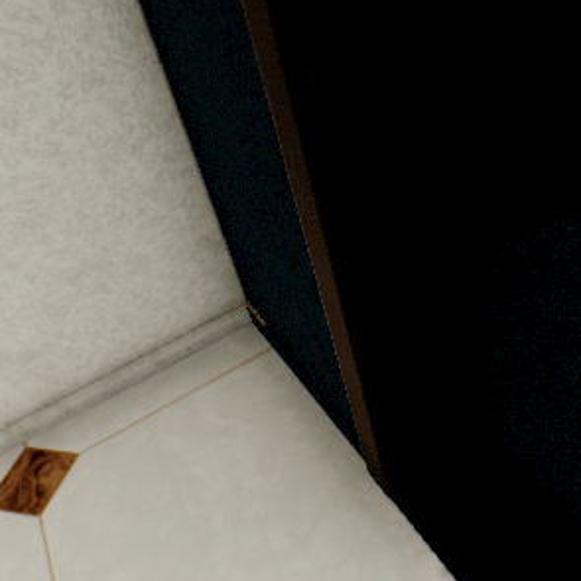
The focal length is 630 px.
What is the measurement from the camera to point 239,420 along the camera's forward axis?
1488 mm

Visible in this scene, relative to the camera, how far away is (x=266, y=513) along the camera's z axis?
1.28 meters

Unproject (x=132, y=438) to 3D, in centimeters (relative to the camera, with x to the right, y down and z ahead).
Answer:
(-37, 34, 153)

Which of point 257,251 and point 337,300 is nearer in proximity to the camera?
point 337,300

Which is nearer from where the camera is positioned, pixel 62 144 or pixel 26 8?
pixel 26 8

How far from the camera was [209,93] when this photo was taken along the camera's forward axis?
3.64 feet

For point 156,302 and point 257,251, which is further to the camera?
point 156,302

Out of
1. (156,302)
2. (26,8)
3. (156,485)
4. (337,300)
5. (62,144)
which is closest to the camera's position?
(337,300)

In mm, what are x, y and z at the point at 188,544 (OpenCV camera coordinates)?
(-200, 495, 1274)

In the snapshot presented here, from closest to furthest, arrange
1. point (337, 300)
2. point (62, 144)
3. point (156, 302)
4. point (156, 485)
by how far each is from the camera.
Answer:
point (337, 300)
point (62, 144)
point (156, 485)
point (156, 302)

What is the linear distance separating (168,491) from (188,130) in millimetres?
788

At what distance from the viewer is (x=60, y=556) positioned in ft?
4.35

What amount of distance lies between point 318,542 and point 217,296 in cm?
70

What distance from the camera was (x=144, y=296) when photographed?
5.18 ft

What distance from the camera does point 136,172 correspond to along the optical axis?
1.42 metres

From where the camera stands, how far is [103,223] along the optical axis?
4.72 feet

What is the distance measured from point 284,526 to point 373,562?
189mm

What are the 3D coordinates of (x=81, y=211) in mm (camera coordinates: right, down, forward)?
(-461, -177, 1403)

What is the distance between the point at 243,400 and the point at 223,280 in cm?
33

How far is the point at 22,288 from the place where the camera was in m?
1.43

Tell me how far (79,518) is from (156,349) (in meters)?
0.44

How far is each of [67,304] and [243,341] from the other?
0.45 m

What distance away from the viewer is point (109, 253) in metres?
1.48
